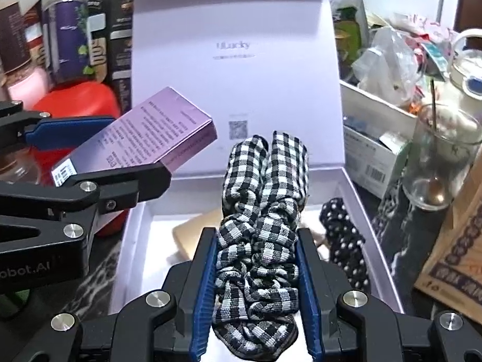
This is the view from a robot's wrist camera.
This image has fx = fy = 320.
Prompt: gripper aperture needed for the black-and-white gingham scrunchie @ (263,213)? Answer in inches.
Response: It measures about 1.0 in.

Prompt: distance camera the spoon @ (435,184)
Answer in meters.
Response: Estimated at 0.358 m.

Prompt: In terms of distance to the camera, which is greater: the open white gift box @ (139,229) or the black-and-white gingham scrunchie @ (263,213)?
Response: The open white gift box is the farther one.

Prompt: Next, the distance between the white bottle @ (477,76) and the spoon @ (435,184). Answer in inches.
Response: That's roughly 5.9 in.

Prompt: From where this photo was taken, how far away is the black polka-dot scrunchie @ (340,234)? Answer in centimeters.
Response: It's 23.0 cm away.

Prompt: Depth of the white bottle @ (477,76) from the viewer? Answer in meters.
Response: Around 0.331 m.

